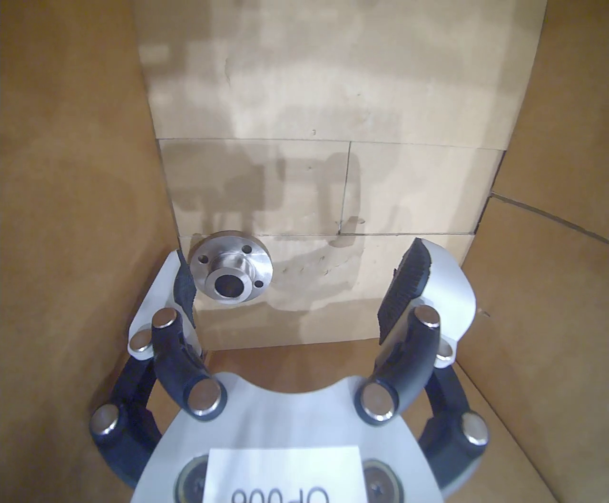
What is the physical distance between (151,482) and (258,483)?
0.025m

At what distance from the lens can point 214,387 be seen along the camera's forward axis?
5.8cm

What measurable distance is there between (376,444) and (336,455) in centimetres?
1.0

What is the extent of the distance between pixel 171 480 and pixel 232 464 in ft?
0.047

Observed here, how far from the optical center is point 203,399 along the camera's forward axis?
0.056 meters

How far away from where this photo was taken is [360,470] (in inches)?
1.91

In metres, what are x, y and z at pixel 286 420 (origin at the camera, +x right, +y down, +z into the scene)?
(-0.003, 0.044, 0.055)

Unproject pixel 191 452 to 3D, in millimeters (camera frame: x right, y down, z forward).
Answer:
(-25, 49, 51)

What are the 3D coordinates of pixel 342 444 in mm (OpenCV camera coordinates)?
(11, 48, 52)

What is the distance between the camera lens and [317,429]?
2.12 inches

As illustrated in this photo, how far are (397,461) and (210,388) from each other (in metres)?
0.049

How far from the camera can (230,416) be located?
56mm

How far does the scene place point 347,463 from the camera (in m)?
0.050

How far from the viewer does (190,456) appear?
5.0cm

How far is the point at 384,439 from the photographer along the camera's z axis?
53 millimetres

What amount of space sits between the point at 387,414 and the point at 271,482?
30 millimetres

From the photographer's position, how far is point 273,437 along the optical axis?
53 mm
